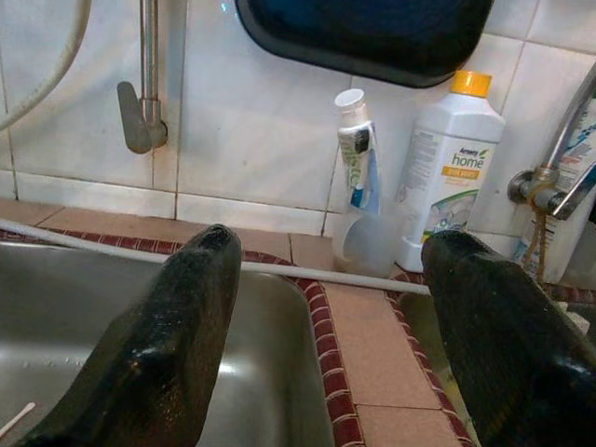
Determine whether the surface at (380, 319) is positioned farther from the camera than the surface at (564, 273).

no

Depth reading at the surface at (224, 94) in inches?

17.2 inches, roughly.

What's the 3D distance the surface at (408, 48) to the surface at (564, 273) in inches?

Just about 13.7 inches.

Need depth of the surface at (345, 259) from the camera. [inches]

The depth is 15.7 inches.

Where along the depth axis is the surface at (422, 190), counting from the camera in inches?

The camera is 16.5 inches from the surface at (422, 190).

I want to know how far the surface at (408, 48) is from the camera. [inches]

Roughly 15.5 inches from the viewpoint.

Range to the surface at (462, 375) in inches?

Around 3.2 inches.

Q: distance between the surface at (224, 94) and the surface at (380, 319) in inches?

approx 11.9 inches

